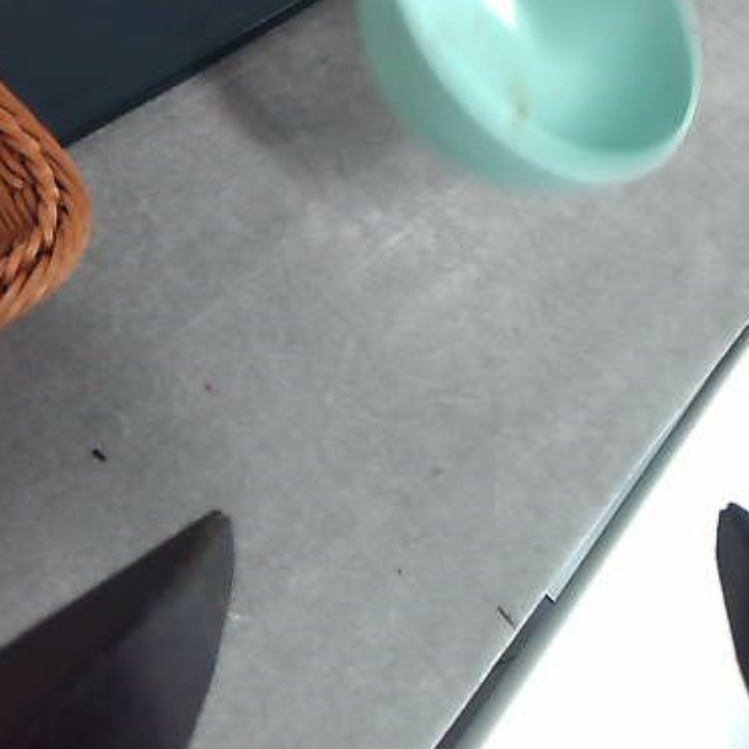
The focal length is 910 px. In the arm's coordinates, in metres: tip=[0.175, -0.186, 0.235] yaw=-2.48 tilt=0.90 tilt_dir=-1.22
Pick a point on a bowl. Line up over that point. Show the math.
Bowl: pixel (534, 11)
Going straight down, the gripper lands at: (250, 691)
Offset right in the picture ≈ 0.077 m
Offset up in the picture ≈ 0.255 m
Picture right, in the arm's axes = (cos(yaw), sin(yaw)) = (cos(-2.48), sin(-2.48)) = (-0.789, -0.614)
Picture up, in the arm's axes = (-sin(yaw), cos(yaw)) = (0.614, -0.789)
Move = offset right * picture right + offset up * picture up = 0.077 * (-0.789, -0.614) + 0.255 * (0.614, -0.789) = (0.096, -0.248) m
Target = tip + move = (0.175, -0.186) + (0.096, -0.248) = (0.271, -0.434) m
Length of the move = sqrt(0.096^2 + (-0.248)^2) = 0.266 m
Lined up before the move (within 0.02 m)? 0.266 >= 0.02, so no
